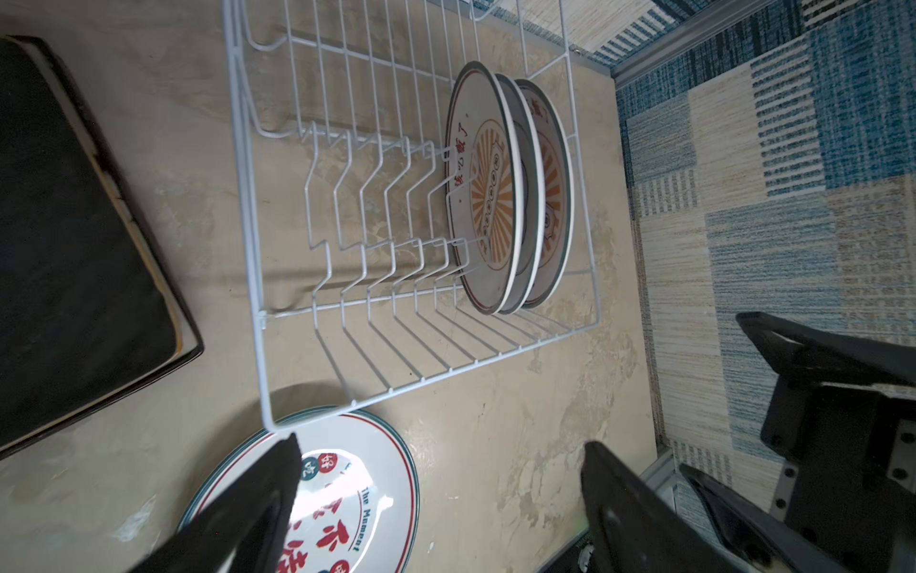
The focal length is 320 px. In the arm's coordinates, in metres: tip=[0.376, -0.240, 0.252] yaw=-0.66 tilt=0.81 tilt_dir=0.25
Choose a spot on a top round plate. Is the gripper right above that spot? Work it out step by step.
Top round plate: at (555, 148)
Spot straight below the gripper: (296, 372)
Gap right in the image ≈ 0.141 m
Gap up in the image ≈ 0.160 m
Image right, in the arm's axes = (cos(yaw), sin(yaw)) = (cos(-0.66), sin(-0.66)) = (0.790, -0.613)
Image up, in the arm's axes = (-sin(yaw), cos(yaw)) = (0.613, 0.790)
Move = gap right × image right + gap up × image up = 0.141 × (0.790, -0.613) + 0.160 × (0.613, 0.790) = (0.209, 0.040) m
New position = tip + move = (0.376, -0.240) + (0.209, 0.040) = (0.585, -0.200) m
Distance to move = √(0.209² + 0.040²) = 0.213 m
Lined up (within 0.02 m)? 0.213 ≥ 0.02, so no
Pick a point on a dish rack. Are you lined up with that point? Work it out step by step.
Dish rack: at (434, 317)
Spot straight below the gripper: (296, 372)
Gap right in the image ≈ 0.145 m
Gap up in the image ≈ 0.048 m
Image right, in the arm's axes = (cos(yaw), sin(yaw)) = (cos(-0.66), sin(-0.66)) = (0.790, -0.613)
Image up, in the arm's axes = (-sin(yaw), cos(yaw)) = (0.613, 0.790)
Move = gap right × image right + gap up × image up = 0.145 × (0.790, -0.613) + 0.048 × (0.613, 0.790) = (0.144, -0.051) m
New position = tip + move = (0.376, -0.240) + (0.144, -0.051) = (0.520, -0.291) m
Distance to move = √(0.144² + (-0.051)²) = 0.153 m
Lined up (within 0.02 m)? 0.153 ≥ 0.02, so no
